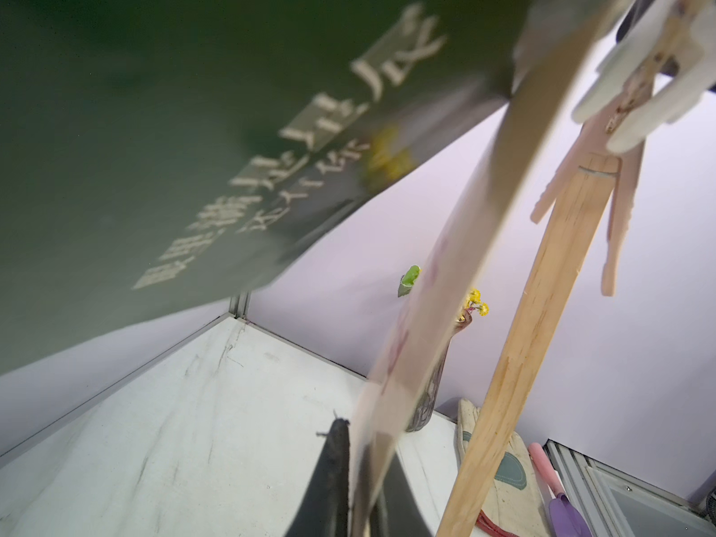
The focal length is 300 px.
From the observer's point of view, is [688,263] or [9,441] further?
[688,263]

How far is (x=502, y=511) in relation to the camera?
1.447 ft

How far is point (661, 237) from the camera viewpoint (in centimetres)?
48.4

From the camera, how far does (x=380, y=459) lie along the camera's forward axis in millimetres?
75

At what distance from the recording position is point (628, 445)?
587 mm

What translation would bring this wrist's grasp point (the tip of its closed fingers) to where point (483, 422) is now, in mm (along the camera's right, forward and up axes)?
(106, 165, -75)

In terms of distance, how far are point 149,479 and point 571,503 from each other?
63.4 centimetres

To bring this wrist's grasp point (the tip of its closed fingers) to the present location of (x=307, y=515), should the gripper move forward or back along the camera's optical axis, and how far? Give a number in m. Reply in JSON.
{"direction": "back", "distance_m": 0.035}

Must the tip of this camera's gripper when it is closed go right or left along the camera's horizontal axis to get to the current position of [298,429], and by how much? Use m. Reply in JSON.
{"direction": "left", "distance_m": 0.094}

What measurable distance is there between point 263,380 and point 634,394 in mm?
684

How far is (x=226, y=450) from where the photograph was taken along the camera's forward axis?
1.338ft

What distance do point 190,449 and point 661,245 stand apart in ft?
2.508

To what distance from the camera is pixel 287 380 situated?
0.553 m

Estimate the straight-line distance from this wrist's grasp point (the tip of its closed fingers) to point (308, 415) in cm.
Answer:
44.6

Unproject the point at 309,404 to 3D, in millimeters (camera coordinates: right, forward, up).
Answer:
(-82, 519, -217)

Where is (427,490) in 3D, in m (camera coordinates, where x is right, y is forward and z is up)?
(0.102, 0.447, -0.305)

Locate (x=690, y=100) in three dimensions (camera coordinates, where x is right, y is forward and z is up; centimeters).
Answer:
(11.4, 10.1, 5.4)

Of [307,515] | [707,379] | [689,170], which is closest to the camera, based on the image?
[307,515]

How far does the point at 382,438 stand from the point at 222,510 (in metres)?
0.381

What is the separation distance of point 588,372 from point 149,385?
2.487 feet

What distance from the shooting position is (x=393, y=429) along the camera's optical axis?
0.077 metres

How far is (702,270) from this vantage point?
1.579 ft

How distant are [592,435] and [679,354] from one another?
0.211 metres

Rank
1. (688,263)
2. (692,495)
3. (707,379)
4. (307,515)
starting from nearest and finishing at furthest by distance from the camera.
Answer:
(307,515) → (688,263) → (707,379) → (692,495)

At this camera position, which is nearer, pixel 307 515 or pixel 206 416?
pixel 307 515

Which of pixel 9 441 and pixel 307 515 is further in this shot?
pixel 9 441

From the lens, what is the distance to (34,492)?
312 millimetres
